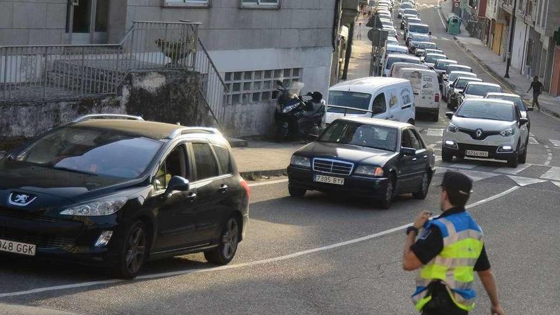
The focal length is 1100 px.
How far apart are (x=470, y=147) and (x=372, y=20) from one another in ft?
55.2

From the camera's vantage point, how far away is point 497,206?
1961cm

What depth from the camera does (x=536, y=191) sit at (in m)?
22.5

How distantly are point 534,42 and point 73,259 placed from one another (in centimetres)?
6657

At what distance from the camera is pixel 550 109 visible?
5400 cm

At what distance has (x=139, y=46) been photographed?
2105 cm

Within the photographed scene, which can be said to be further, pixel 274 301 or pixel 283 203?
pixel 283 203

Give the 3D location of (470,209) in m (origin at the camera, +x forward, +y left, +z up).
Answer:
(19.11, -3.31, -0.90)

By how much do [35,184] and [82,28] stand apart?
1250 centimetres

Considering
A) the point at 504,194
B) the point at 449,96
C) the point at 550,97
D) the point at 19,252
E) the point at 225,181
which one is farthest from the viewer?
the point at 550,97

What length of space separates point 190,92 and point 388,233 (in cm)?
740

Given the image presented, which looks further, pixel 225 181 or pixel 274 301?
pixel 225 181

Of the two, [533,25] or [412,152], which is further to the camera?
[533,25]

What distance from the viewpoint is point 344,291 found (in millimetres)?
10922

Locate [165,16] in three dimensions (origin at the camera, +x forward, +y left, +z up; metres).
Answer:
(23.41, 2.44, 2.99)

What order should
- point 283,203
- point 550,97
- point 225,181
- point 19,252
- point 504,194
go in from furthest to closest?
point 550,97, point 504,194, point 283,203, point 225,181, point 19,252

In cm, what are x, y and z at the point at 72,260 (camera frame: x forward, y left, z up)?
(969, 182, -91)

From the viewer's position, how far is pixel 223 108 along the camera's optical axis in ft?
84.7

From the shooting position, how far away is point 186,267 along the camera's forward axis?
11585mm

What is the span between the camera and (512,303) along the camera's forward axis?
11.1 metres

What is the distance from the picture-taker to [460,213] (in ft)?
20.7

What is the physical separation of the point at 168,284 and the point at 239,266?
67.7 inches

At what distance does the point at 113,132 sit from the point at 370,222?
243 inches
